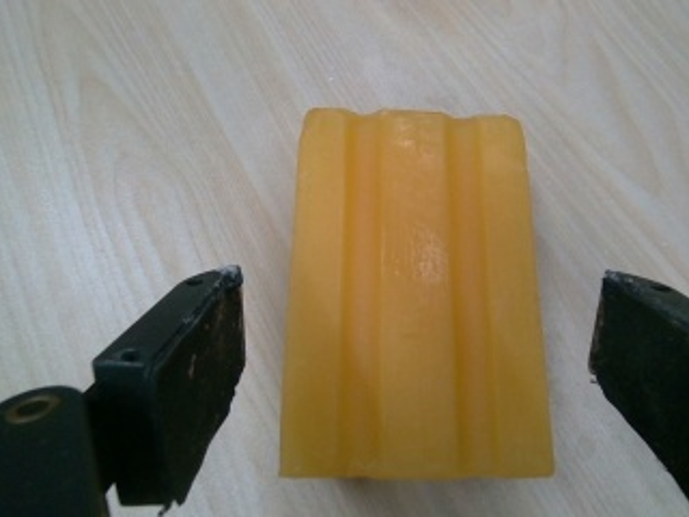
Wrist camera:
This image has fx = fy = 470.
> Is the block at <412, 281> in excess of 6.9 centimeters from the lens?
Yep
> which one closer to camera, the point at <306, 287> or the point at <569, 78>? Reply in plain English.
the point at <306, 287>
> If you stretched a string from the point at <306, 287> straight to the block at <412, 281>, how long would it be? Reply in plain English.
Close to 3.0 centimeters.
